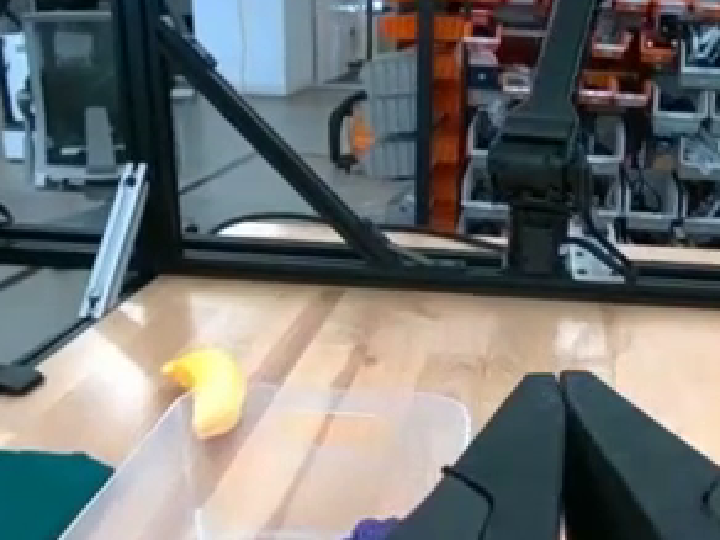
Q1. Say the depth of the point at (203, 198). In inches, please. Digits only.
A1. 145.4

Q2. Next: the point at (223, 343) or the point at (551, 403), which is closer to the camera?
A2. point at (551, 403)

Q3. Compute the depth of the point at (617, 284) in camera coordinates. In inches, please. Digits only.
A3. 27.6

